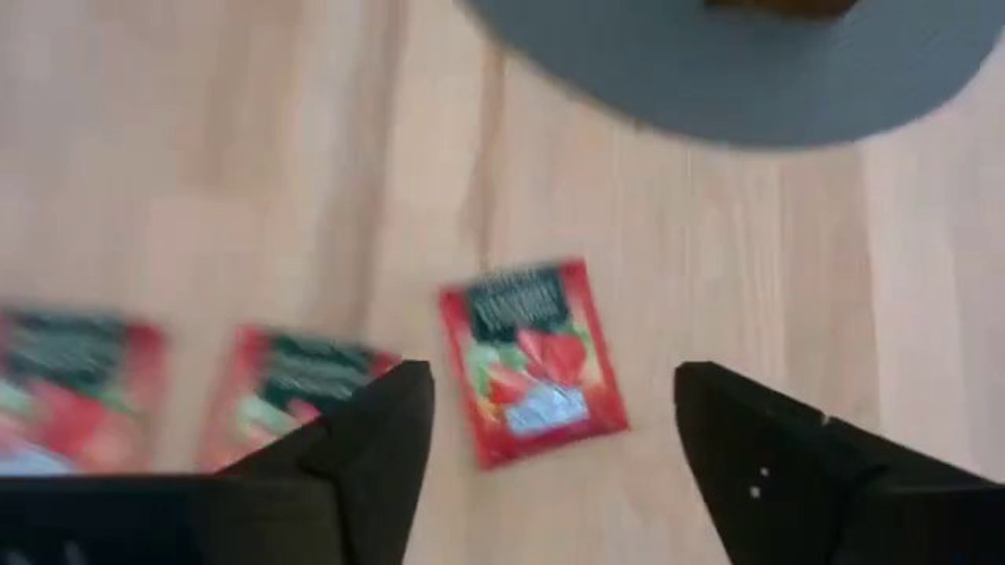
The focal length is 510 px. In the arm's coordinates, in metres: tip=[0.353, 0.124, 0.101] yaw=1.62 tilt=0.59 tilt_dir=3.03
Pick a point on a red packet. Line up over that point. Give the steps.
Red packet: pixel (531, 363)
Going straight down, the gripper lands at: (504, 380)
Error right in the picture ≈ 0.011 m
Error up in the picture ≈ 0.007 m
Picture right, in the arm's axes = (cos(yaw), sin(yaw)) = (cos(1.62), sin(1.62)) = (-0.049, 0.999)
Picture up, in the arm's axes = (-sin(yaw), cos(yaw)) = (-0.999, -0.049)
Move = error right × picture right + error up × picture up = 0.011 × (-0.049, 0.999) + 0.007 × (-0.999, -0.049) = (-0.008, 0.011) m
New position = tip + move = (0.353, 0.124) + (-0.008, 0.011) = (0.345, 0.135) m
Distance to move = √((-0.008)² + 0.011²) = 0.014 m
Lined up before moving (within 0.02 m)? 0.014 < 0.02, so yes
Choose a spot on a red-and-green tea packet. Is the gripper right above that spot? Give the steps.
Red-and-green tea packet: pixel (82, 360)
Going straight down, the gripper lands at: (504, 380)
Error right in the picture ≈ -0.159 m
Error up in the picture ≈ 0.006 m
Picture right, in the arm's axes = (cos(yaw), sin(yaw)) = (cos(1.62), sin(1.62)) = (-0.049, 0.999)
Picture up, in the arm's axes = (-sin(yaw), cos(yaw)) = (-0.999, -0.049)
Move = error right × picture right + error up × picture up = -0.159 × (-0.049, 0.999) + 0.006 × (-0.999, -0.049) = (0.002, -0.159) m
New position = tip + move = (0.353, 0.124) + (0.002, -0.159) = (0.355, -0.035) m
Distance to move = √(0.002² + (-0.159)²) = 0.159 m
Lined up (within 0.02 m)? 0.159 ≥ 0.02, so no
